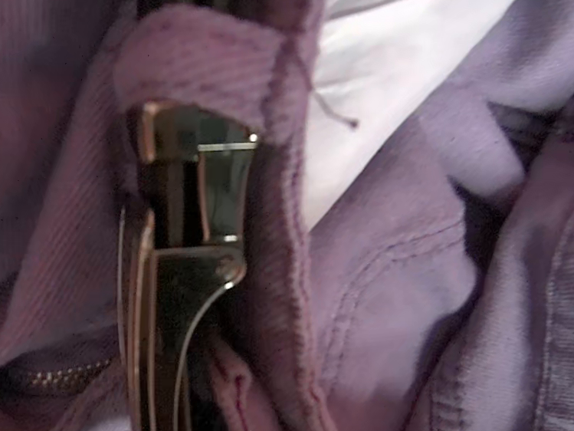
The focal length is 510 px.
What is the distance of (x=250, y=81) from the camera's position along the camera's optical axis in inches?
2.83

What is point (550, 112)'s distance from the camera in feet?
0.629

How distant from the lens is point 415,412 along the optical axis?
18.7cm

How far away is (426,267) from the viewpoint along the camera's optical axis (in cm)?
17.4

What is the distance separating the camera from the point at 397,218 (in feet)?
0.533

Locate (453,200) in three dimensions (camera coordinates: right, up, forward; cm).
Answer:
(4.9, 0.3, 17.3)

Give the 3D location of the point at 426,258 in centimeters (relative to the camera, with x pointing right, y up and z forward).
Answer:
(4.2, -1.4, 17.3)

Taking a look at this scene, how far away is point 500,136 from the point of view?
7.05 inches

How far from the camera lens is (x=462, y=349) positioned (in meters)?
0.183

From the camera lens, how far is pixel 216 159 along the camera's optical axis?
74 millimetres
